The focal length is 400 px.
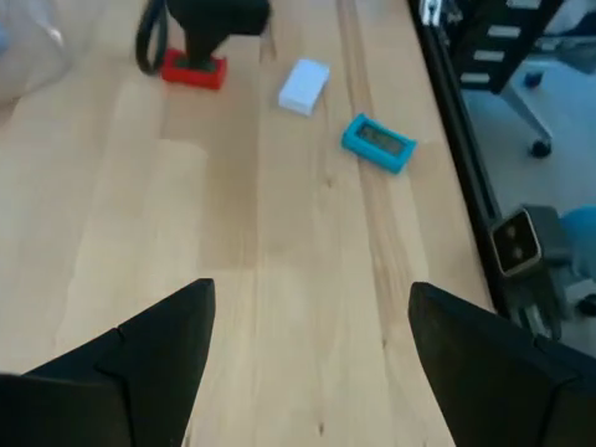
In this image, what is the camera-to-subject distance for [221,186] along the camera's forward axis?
352mm

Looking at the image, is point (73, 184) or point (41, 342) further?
point (73, 184)

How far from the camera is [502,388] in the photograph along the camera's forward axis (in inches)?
2.81

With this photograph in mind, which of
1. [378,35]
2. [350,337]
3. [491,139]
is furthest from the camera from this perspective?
[491,139]

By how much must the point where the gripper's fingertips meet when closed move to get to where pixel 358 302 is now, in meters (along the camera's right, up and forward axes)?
(0.043, -0.041, 0.204)

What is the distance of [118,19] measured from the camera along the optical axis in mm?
449

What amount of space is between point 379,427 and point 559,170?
5.062 feet

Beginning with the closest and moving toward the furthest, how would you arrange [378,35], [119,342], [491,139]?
[119,342]
[378,35]
[491,139]

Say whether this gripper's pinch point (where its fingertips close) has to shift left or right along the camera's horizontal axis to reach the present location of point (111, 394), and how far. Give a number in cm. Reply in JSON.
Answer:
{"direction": "left", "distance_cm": 2.9}

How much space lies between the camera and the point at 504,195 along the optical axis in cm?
140.6

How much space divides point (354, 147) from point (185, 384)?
0.327 m

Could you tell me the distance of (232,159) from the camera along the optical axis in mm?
369

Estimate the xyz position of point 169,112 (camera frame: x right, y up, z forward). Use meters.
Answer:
(-0.127, 0.109, 0.389)

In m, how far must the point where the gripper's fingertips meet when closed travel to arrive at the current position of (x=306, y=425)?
0.194

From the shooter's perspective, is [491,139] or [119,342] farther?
[491,139]

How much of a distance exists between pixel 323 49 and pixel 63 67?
280mm

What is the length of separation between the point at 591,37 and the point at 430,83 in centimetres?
107.5

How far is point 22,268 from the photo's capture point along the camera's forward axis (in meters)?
0.294

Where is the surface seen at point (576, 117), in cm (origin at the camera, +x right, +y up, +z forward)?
(110.2, 42.1, 165.6)

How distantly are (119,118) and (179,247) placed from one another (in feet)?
0.506

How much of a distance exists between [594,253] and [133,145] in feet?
1.267

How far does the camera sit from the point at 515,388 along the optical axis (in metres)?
0.068

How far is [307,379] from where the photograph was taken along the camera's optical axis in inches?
11.06

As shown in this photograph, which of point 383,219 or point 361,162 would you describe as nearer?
point 383,219

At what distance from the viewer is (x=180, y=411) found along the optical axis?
0.081 metres

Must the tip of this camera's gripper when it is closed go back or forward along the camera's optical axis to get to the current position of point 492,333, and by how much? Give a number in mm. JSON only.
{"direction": "back", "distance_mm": 33}

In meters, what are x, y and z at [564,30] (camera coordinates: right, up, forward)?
(0.681, 0.495, 1.071)
